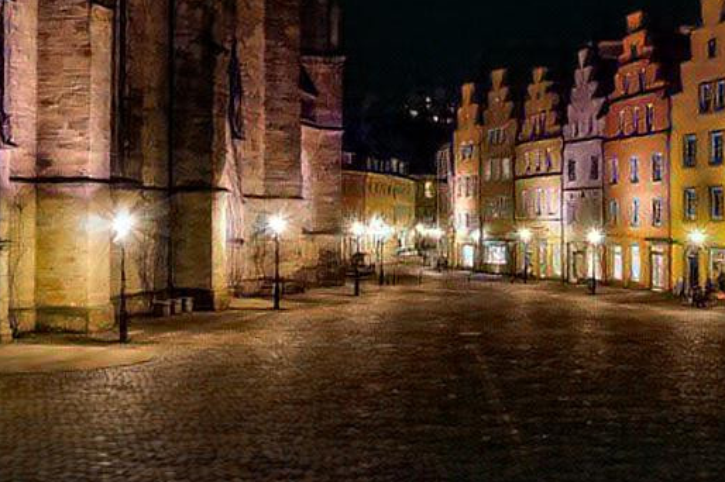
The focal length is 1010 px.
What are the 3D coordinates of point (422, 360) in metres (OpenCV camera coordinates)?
(1.32, 2.59, 22.13)

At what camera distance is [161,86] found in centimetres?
3522

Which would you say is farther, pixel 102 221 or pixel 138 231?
pixel 138 231

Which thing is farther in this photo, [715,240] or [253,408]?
[715,240]

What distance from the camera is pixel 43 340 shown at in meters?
26.1

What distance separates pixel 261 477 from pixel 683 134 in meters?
36.5

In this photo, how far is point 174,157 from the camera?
3552cm

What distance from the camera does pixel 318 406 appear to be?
16375mm

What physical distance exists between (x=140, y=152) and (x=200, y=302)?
5.56 m

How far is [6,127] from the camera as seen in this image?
25846mm

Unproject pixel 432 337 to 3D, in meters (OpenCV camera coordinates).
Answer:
(1.86, 2.55, 26.84)

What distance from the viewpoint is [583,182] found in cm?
5387

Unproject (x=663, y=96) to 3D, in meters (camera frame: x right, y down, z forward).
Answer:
(13.98, -6.71, 45.70)

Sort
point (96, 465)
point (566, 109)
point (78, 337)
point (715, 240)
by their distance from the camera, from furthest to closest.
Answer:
point (566, 109) > point (715, 240) > point (78, 337) > point (96, 465)

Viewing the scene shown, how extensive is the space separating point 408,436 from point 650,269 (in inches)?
1395

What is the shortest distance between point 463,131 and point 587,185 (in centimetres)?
1866

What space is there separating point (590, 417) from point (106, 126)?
1768 centimetres

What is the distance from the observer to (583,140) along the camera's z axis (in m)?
54.0

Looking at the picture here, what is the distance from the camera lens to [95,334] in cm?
2700

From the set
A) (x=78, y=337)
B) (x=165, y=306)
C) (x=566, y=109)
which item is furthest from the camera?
(x=566, y=109)

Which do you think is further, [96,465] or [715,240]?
[715,240]

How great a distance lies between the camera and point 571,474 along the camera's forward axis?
11.7 metres

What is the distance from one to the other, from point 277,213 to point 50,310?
18147mm
